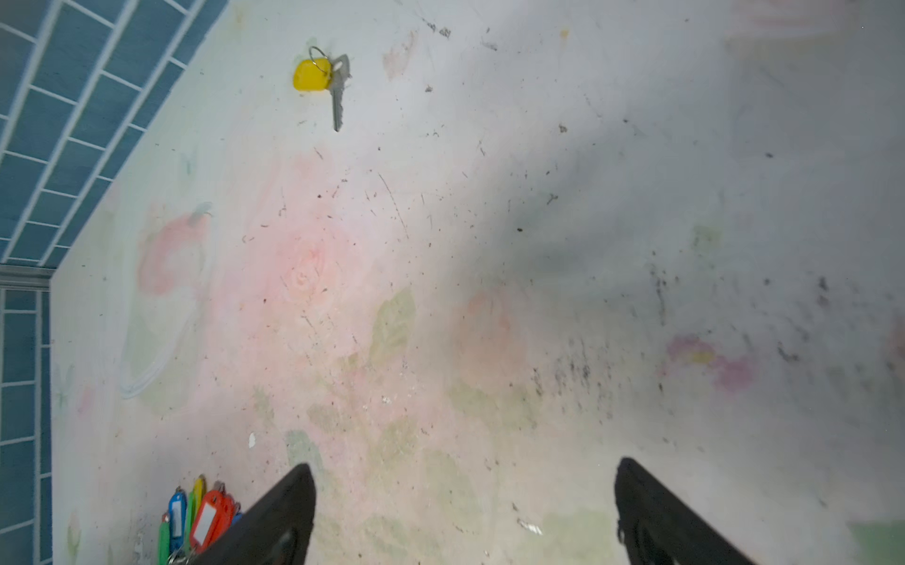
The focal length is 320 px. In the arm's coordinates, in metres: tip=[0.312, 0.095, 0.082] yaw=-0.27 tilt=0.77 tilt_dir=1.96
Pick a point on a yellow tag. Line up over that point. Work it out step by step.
Yellow tag: pixel (311, 74)
Spot straight below the gripper: (531, 421)
Gap right in the image ≈ -0.163 m
Gap up in the image ≈ 0.229 m
Image right, in the arm's axes = (cos(yaw), sin(yaw)) = (cos(-0.27), sin(-0.27)) = (0.964, -0.267)
Image up, in the arm's axes = (-sin(yaw), cos(yaw)) = (0.267, 0.964)
Move = gap right · image right + gap up · image up = -0.163 · (0.964, -0.267) + 0.229 · (0.267, 0.964) = (-0.096, 0.264) m
Target = tip + move = (0.312, 0.095) + (-0.096, 0.264) = (0.216, 0.359) m
Length of the move = √((-0.096)² + 0.264²) = 0.281 m
Lined up to begin with (within 0.02 m)? 0.281 ≥ 0.02, so no
